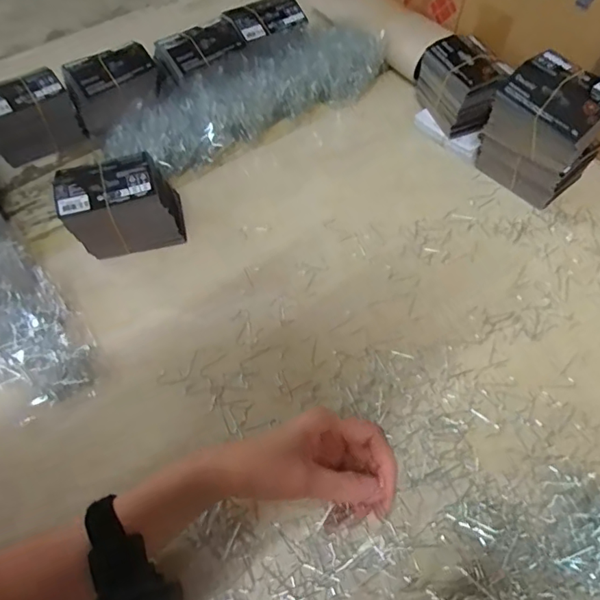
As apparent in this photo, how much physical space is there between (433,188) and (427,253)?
9.7cm

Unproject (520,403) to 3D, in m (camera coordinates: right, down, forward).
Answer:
(0.202, 0.095, 0.461)

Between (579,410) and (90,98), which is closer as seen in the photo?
(579,410)

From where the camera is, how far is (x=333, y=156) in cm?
63.8

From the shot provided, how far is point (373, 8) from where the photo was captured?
699 mm

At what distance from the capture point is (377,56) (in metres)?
0.672

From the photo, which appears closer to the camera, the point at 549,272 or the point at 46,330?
the point at 46,330

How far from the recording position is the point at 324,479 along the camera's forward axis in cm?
32.3

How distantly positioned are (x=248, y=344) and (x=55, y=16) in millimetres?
695

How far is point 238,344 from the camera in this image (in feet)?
1.609

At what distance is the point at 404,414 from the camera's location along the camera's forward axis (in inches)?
17.97

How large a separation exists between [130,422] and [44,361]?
0.350 ft

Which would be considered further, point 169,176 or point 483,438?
point 169,176

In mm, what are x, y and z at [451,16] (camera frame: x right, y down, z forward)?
(208, -390, 690)

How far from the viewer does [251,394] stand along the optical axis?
46.4cm

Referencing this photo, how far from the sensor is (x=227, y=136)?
61.6 centimetres

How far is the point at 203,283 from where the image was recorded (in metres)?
0.534

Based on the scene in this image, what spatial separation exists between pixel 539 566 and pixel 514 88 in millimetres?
431

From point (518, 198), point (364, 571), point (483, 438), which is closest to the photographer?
point (364, 571)

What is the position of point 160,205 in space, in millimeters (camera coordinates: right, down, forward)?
(-145, -99, 521)

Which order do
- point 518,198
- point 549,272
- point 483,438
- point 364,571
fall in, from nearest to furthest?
point 364,571, point 483,438, point 549,272, point 518,198

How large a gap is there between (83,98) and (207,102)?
151 mm

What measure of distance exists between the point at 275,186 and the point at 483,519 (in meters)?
0.416
